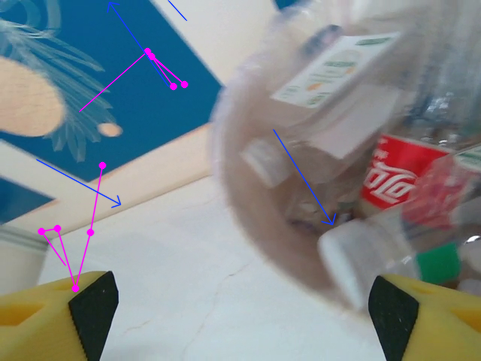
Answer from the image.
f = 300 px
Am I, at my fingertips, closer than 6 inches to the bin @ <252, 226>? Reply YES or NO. YES.
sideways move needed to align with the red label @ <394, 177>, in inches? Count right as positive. 3.7
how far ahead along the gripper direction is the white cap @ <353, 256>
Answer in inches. 1.4
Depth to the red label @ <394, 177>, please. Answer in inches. 7.2
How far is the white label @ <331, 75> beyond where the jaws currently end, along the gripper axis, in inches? 6.9
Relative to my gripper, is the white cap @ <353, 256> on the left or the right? right
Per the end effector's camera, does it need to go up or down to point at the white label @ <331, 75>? up
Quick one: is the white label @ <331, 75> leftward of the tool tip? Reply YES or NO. NO.
